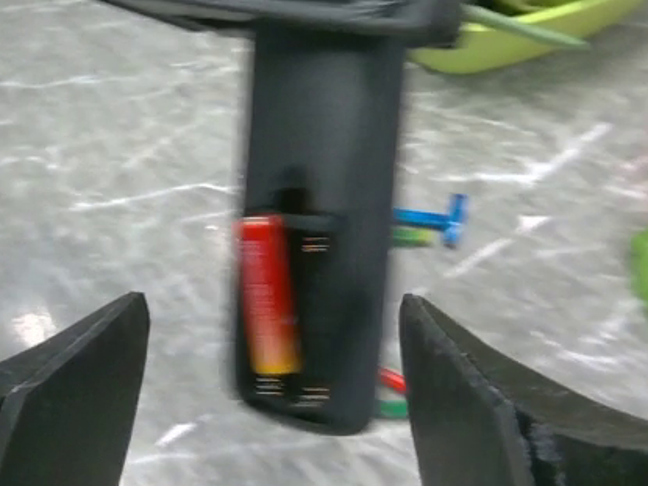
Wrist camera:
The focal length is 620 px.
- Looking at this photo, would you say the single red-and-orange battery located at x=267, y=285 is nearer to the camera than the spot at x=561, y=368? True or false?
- true
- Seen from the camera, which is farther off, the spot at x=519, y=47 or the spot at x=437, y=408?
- the spot at x=519, y=47
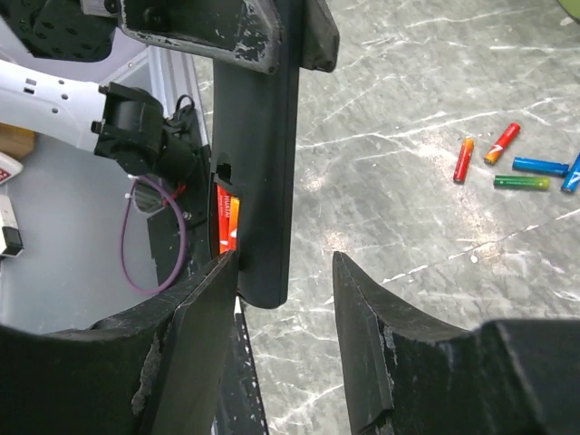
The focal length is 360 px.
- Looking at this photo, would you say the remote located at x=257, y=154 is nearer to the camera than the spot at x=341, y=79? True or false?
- true
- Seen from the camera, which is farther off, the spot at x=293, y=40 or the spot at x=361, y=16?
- the spot at x=361, y=16
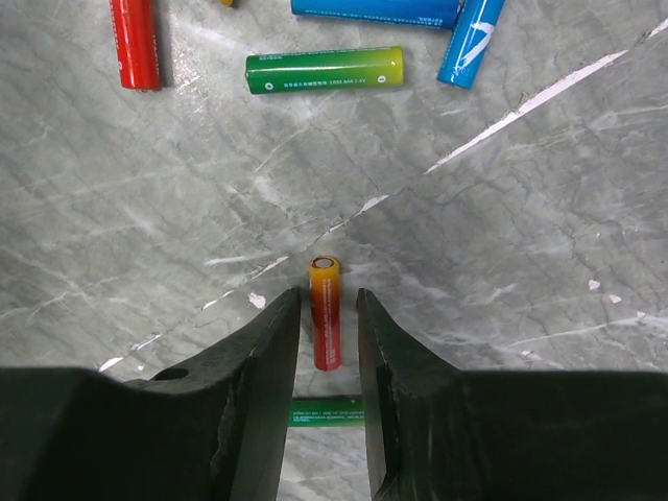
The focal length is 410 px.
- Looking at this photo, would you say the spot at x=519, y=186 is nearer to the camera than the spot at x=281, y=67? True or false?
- false
